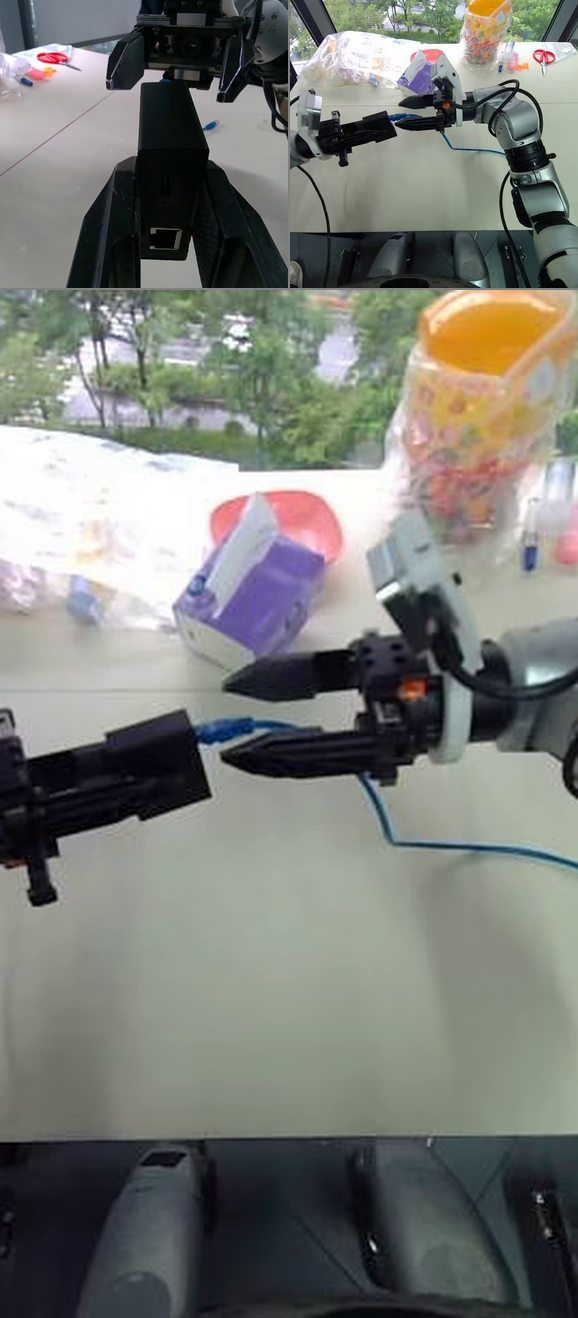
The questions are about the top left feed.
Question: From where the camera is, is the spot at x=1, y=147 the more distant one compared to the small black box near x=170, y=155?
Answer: yes

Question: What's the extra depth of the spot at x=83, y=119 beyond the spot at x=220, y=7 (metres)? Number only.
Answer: 0.290

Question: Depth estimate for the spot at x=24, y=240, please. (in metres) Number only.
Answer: 0.234

